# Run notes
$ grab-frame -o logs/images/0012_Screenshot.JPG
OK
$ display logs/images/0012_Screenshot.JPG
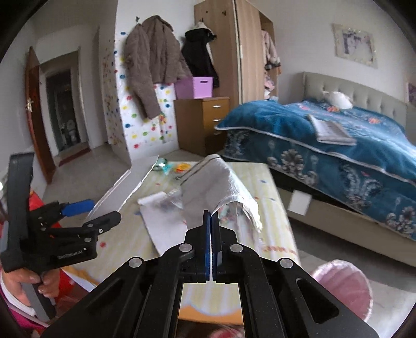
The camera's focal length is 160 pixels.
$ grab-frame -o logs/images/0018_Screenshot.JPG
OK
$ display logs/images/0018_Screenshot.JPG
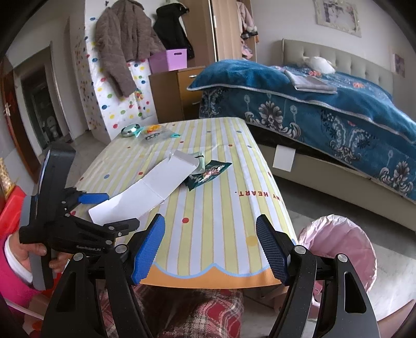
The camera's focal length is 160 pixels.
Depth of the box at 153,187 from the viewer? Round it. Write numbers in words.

Twenty-seven centimetres.

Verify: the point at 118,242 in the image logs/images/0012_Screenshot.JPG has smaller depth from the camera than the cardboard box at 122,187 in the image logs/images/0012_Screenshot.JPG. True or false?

False.

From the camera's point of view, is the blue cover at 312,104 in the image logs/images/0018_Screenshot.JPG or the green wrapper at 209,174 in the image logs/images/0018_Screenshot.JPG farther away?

The blue cover.

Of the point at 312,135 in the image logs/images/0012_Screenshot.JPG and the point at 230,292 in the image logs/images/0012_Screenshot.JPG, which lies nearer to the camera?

The point at 230,292 in the image logs/images/0012_Screenshot.JPG.

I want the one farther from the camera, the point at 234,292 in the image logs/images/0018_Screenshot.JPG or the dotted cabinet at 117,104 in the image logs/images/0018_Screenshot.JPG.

The dotted cabinet at 117,104 in the image logs/images/0018_Screenshot.JPG.

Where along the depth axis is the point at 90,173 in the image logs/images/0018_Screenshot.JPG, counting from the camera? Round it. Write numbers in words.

Thirty-three centimetres.

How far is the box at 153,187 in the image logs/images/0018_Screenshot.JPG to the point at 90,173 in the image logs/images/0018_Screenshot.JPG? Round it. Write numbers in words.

Twenty-two centimetres.

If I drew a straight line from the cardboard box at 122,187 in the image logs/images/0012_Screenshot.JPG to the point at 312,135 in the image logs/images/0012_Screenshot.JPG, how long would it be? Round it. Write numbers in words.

Fifty-six centimetres.

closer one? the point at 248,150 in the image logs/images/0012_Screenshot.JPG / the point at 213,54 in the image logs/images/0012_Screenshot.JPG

The point at 248,150 in the image logs/images/0012_Screenshot.JPG.

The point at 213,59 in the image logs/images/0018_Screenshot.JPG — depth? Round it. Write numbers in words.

One hundred twenty-nine centimetres.

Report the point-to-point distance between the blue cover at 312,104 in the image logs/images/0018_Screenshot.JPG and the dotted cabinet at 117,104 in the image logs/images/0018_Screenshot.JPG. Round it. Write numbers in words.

One hundred fifty-four centimetres.

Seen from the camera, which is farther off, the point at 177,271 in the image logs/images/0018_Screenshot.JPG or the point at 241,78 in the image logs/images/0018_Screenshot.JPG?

The point at 241,78 in the image logs/images/0018_Screenshot.JPG.

